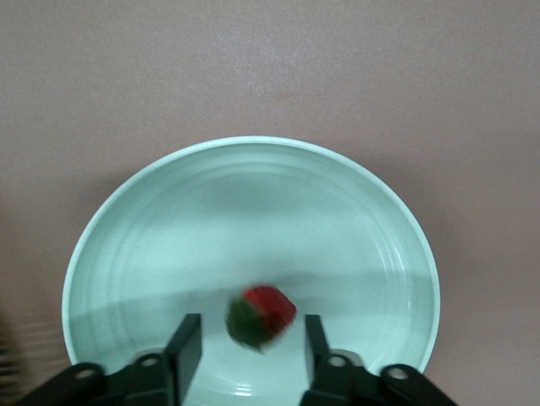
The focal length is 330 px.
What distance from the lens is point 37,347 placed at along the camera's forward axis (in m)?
0.20

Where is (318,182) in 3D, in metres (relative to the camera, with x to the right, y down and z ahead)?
(0.026, -0.011, 0.176)

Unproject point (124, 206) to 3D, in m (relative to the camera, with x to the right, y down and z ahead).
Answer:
(-0.072, 0.002, 0.165)

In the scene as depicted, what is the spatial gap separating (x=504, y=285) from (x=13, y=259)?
0.965ft

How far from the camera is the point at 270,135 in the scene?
7.03 inches

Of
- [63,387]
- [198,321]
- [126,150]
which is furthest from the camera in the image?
[126,150]

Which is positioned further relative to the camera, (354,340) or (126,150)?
(354,340)

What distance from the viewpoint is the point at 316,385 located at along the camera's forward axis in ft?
0.31

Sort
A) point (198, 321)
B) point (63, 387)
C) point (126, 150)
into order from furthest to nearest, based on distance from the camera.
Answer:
point (126, 150), point (198, 321), point (63, 387)

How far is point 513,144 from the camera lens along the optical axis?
0.18 m

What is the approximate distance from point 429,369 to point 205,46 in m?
0.24

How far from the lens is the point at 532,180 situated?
19.1cm

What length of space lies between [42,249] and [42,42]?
0.355 feet

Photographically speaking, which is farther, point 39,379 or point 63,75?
point 39,379

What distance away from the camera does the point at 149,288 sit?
190 millimetres

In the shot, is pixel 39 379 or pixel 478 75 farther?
pixel 39 379

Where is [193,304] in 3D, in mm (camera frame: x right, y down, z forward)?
(-45, 59, 193)

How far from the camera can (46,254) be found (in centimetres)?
18.8

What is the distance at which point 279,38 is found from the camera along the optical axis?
0.549ft

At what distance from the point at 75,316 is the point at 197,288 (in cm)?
6.3

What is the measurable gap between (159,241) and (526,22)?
225mm

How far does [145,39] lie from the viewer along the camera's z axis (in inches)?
6.48

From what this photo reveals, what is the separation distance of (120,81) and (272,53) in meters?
0.08
